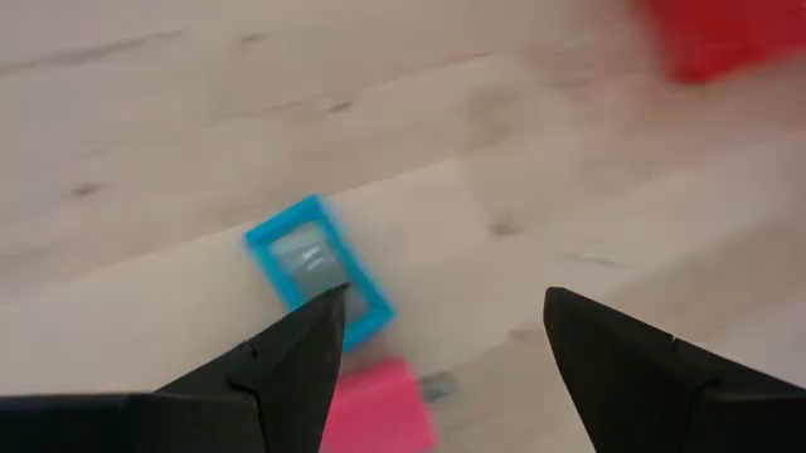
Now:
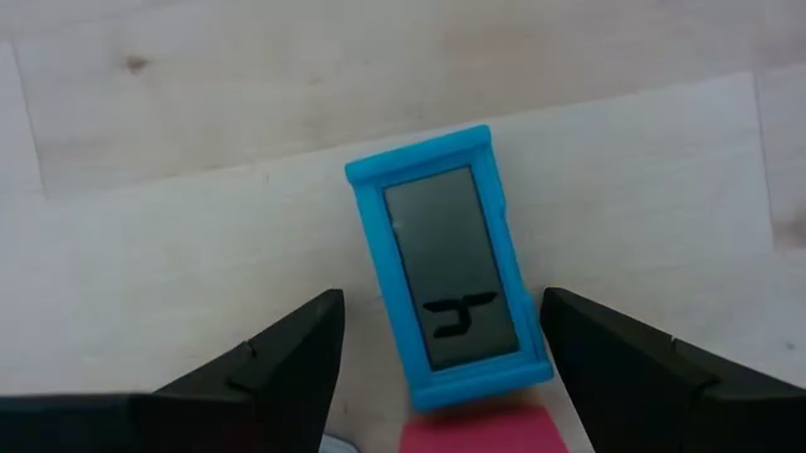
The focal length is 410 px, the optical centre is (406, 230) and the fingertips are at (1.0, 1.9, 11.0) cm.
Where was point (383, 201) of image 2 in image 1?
[270, 252]
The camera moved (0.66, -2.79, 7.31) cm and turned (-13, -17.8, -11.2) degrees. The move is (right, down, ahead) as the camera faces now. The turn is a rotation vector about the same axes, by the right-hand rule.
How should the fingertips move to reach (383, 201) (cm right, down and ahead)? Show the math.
In image 1: (270, 252)
Lens distortion: small
With the camera's turn undone = (270, 252) rotated by (13, 17.8, 11.2) degrees = (408, 145)
Disparity in y = 145 - 201 = -56 px
Pixels from centre = 145 - 230 = -85 px
Depth = (focal length · move down - pixels from centre · move ahead) / disparity = (410 · (-2.79) - (-85) · 7.31) / (-56) = (-1143.9 - (-621.35)) / (-56) = -522.55 / (-56) = 9.3 cm
Right of the camera = (x - centre x) · depth / focal length = (383 - 406) · 9.3 / 410 = -0.5 cm
Down from the camera = (y - centre y) · depth / focal length = (201 - 230) · 9.3 / 410 = -0.7 cm
Offset = (right, down, depth) - fingertips = (-0.5, -0.7, 9.3) - (1.0, 1.9, 11.0) = (-1.5, -2.6, -1.7) cm
Between the fingers? no
